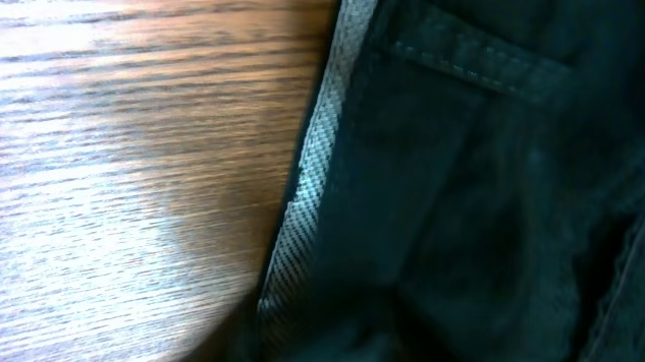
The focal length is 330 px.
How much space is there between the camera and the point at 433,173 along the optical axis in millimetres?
97

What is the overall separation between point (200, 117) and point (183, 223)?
0.095ft

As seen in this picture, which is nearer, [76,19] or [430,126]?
[76,19]

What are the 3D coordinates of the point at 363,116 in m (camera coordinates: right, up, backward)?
(0.010, 0.016, -0.084)

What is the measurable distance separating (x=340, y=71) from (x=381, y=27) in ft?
0.045

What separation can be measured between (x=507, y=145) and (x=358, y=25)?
0.204ft

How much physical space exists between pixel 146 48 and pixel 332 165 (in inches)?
1.94

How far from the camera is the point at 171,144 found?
76 mm

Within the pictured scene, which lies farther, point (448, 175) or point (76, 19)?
point (448, 175)

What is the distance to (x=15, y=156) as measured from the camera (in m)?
0.069

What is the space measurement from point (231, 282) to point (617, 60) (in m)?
0.135

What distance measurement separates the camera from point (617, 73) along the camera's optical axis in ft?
0.332

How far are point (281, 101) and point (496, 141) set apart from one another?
67mm

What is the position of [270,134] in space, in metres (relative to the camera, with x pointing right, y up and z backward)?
(-0.013, 0.011, -0.081)

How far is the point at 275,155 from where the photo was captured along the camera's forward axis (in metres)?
0.084

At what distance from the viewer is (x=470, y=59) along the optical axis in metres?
0.085

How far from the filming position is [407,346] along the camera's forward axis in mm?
61

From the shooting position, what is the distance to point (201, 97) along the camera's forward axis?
73 mm

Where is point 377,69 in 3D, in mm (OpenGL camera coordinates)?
(13, 27, -80)

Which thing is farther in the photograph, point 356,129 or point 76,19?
point 356,129

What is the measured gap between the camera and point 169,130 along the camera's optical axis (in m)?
0.075
